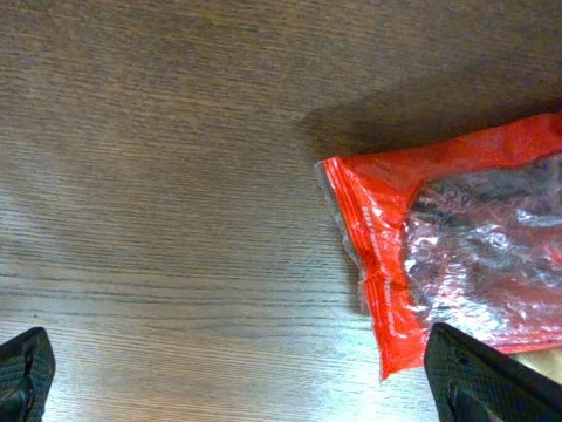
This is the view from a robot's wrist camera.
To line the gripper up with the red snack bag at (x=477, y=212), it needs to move 9 centimetres right.
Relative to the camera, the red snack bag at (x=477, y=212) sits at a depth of 14 centimetres.
